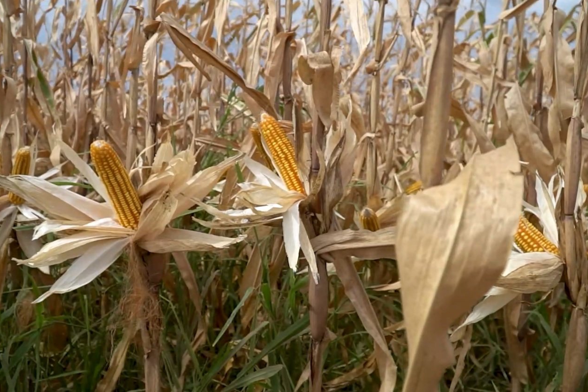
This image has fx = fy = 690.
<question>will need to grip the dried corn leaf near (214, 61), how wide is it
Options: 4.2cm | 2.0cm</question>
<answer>4.2cm</answer>
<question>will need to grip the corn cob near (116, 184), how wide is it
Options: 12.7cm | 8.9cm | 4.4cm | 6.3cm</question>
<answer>4.4cm</answer>
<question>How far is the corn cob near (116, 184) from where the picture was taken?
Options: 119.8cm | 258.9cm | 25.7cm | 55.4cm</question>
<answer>119.8cm</answer>
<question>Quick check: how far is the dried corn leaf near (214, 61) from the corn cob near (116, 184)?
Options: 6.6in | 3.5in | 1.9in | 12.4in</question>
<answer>12.4in</answer>
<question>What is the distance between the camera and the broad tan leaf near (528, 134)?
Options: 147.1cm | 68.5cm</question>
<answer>147.1cm</answer>
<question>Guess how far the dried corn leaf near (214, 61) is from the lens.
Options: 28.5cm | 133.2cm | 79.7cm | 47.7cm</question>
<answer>133.2cm</answer>
